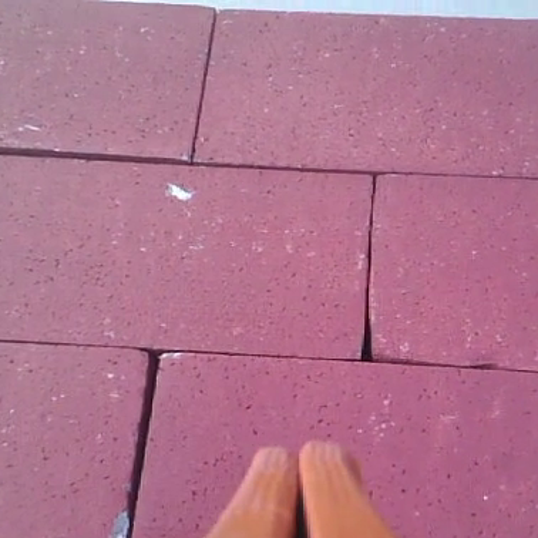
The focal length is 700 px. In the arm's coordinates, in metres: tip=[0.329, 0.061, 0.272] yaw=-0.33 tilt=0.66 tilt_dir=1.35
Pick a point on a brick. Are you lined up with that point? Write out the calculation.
Brick: at (309, 91)
Spot straight below the gripper: (334, 516)
Gap right in the image: about -0.017 m
Gap up in the image: about 0.259 m
Image right, in the arm's axes = (cos(yaw), sin(yaw)) = (cos(-0.33), sin(-0.33)) = (0.946, -0.324)
Image up, in the arm's axes = (-sin(yaw), cos(yaw)) = (0.324, 0.946)
Move = gap right * image right + gap up * image up = -0.017 * (0.946, -0.324) + 0.259 * (0.324, 0.946) = (0.068, 0.251) m
Goal = tip + move = (0.329, 0.061) + (0.068, 0.251) = (0.397, 0.312) m
Distance to move = sqrt(0.068^2 + 0.251^2) = 0.260 m
Lined up (within 0.02 m)? 0.260 >= 0.02, so no
